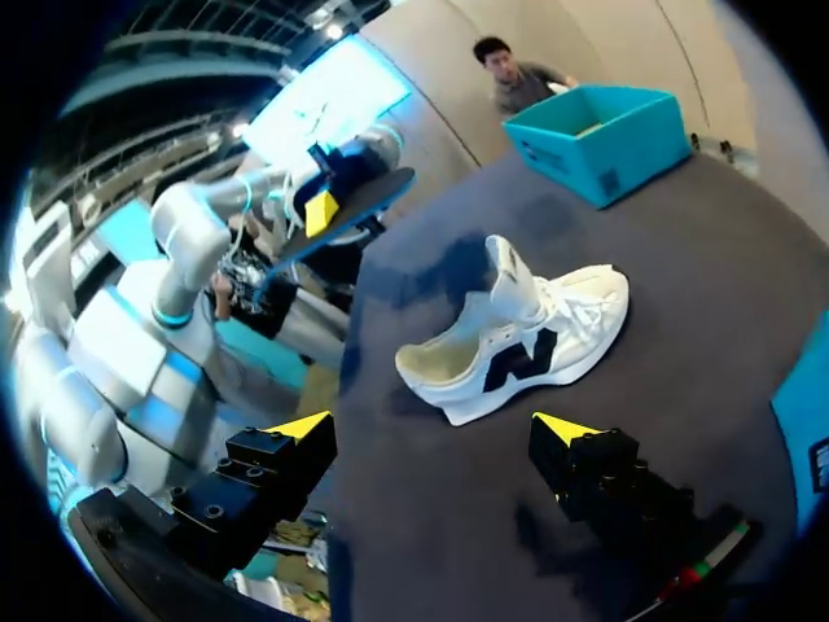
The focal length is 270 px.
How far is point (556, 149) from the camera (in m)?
0.397
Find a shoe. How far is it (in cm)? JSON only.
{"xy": [536, 331], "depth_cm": 25.6}
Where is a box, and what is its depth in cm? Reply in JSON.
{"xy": [600, 141], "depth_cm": 30.4}
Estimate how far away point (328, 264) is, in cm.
233.7
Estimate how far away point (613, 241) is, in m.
0.344
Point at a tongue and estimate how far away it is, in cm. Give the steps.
Position in the image: (513, 297)
Opposite edges: (510, 243), (517, 321)
Size in pixels = √((517 - 510)² + (321 - 243)²) = 78 px
Physical size ≈ 7.0 cm
Depth = focal length · physical size / size in pixels = 270 · 7.0 / 78 = 24.2 cm
